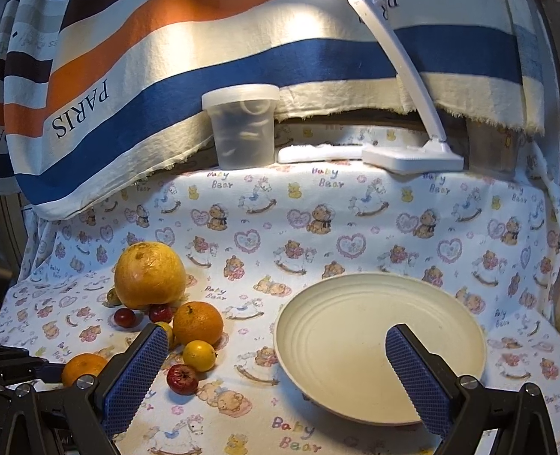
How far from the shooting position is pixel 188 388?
0.17m

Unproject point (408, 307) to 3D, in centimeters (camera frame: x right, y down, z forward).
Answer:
(14.0, 8.4, 25.1)

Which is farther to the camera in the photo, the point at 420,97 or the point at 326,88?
the point at 326,88

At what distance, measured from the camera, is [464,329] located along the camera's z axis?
19.4 cm

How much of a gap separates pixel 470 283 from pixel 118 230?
20.81 inches

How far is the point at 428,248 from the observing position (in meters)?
0.29

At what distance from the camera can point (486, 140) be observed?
25.5 centimetres

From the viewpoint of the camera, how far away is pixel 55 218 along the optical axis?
12.58 inches

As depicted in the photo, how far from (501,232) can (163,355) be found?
1.218ft

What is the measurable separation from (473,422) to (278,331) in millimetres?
183

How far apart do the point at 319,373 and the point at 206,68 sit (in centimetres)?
39.5

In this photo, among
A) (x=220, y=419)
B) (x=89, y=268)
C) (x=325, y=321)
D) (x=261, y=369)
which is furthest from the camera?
(x=89, y=268)

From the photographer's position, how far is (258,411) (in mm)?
159

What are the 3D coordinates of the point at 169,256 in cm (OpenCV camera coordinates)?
(-12.0, 3.0, 26.9)

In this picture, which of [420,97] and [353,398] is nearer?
[353,398]

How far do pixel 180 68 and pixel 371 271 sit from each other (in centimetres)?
35.7

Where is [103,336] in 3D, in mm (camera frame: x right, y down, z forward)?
(-200, 119, 230)

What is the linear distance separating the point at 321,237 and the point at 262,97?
0.609ft

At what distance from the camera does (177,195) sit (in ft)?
1.10

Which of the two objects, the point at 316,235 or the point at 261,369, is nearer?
the point at 261,369

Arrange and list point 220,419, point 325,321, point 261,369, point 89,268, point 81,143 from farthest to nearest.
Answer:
point 89,268, point 81,143, point 325,321, point 261,369, point 220,419

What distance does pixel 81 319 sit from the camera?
256 millimetres

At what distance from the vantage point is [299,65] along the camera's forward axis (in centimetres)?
30.0
